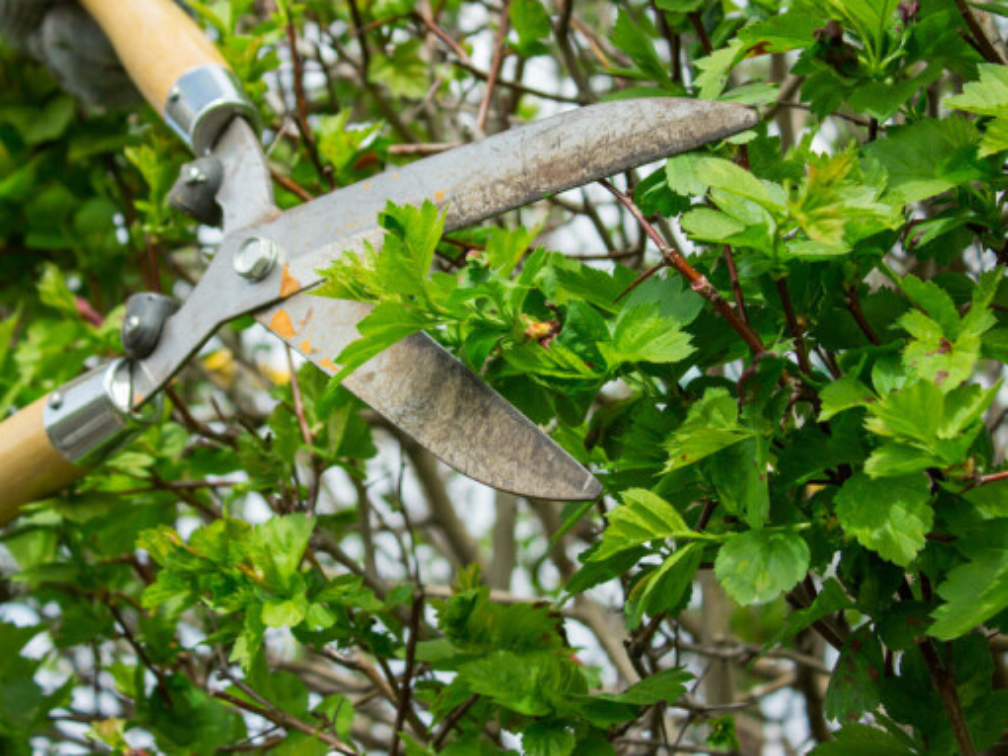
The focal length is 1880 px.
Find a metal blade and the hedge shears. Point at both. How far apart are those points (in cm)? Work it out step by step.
Metal blade: pixel (504, 172), depth ~ 83.7 cm
Hedge shears: pixel (292, 277), depth ~ 91.0 cm
Gap in the image plane ~ 10.7 cm
Depth gap = 91.0 - 83.7 = 7.3 cm
Total distance = sqrt(gap in the image plane**2 + depth gap**2) = sqrt(10.7**2 + 7.3**2) = 13.0 cm
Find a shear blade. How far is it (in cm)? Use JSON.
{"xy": [436, 401], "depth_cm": 82.6}
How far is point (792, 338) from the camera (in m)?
0.78
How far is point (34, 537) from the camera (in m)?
1.09
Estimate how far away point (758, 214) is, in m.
0.75
